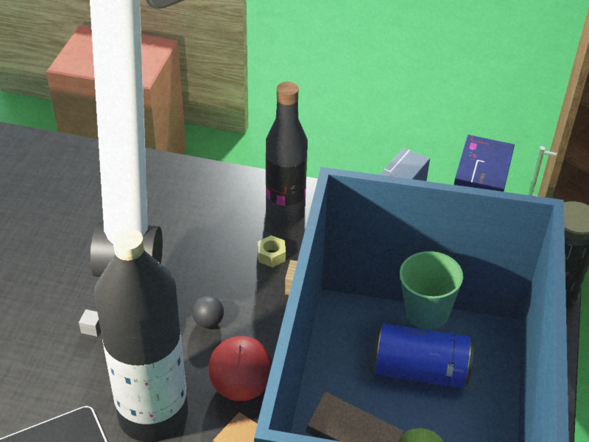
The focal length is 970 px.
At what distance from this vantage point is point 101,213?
4.801 ft

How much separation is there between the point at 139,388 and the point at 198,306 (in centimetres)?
20.5

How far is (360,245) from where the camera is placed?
1.29 m

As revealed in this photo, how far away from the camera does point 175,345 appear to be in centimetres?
109.3

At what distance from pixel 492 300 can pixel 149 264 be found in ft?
1.70

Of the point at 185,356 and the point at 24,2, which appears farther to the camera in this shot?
the point at 24,2

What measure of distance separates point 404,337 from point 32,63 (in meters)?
1.92

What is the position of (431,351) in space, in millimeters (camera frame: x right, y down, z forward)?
(170, 163, 1209)

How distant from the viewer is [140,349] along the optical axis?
3.463 feet

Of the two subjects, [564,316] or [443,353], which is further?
[443,353]

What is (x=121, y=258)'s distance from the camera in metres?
1.00

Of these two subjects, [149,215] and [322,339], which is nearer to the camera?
[322,339]

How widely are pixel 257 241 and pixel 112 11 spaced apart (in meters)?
0.50

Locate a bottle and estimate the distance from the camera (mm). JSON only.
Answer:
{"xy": [142, 341], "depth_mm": 1046}

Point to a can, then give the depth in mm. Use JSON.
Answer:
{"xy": [422, 356], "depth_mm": 1209}

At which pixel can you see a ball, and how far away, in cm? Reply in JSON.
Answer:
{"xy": [207, 311], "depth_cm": 128.3}

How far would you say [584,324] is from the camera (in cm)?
232.3

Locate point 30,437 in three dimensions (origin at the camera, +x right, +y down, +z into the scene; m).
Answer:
(-0.320, 0.262, 1.177)

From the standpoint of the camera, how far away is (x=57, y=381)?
124.5cm

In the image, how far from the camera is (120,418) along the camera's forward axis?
3.861 feet

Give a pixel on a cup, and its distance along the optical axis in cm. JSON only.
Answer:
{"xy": [430, 281], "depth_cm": 126.2}
